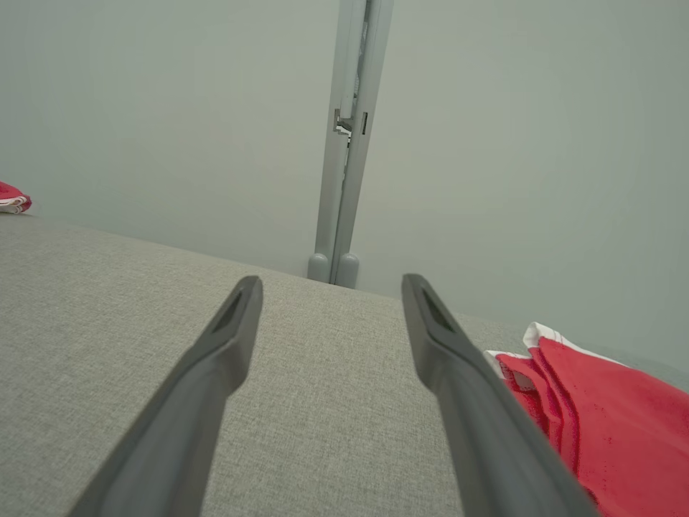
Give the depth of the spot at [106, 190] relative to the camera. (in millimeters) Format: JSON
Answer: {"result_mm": 683}
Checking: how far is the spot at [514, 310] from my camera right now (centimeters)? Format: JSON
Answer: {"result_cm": 68.6}
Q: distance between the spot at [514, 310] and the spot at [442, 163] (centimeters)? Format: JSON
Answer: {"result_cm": 31.8}
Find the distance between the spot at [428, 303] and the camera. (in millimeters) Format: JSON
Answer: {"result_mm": 95}
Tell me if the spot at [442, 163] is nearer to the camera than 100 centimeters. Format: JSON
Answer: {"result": true}
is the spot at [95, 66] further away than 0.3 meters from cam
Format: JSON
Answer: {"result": true}
